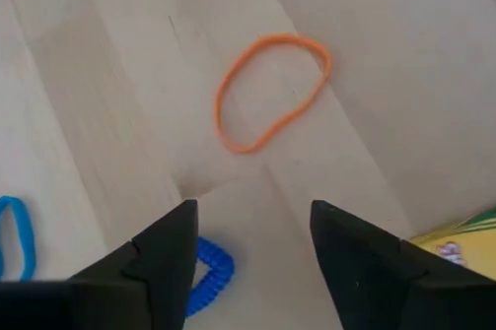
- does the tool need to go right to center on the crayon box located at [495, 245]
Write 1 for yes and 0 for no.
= 1
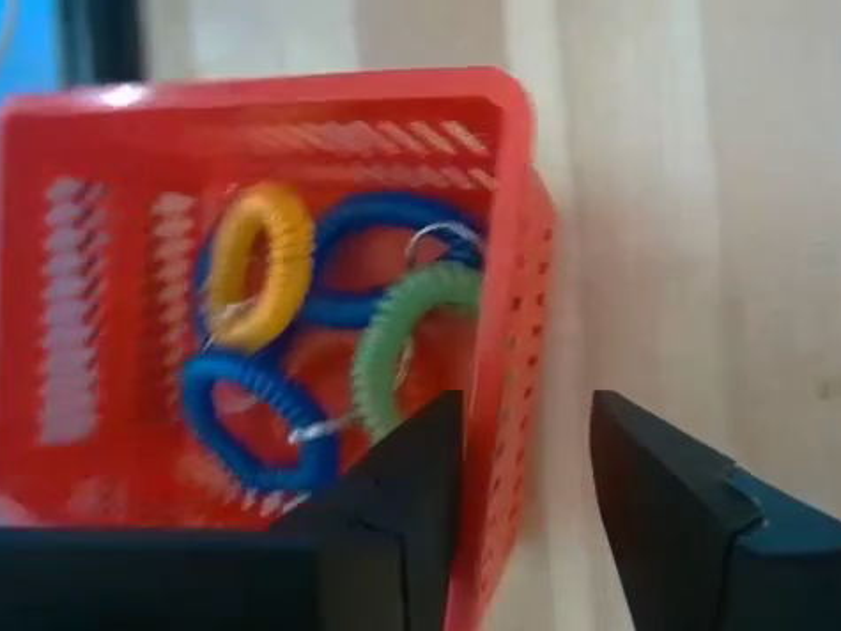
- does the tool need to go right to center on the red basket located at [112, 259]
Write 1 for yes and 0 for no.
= 0
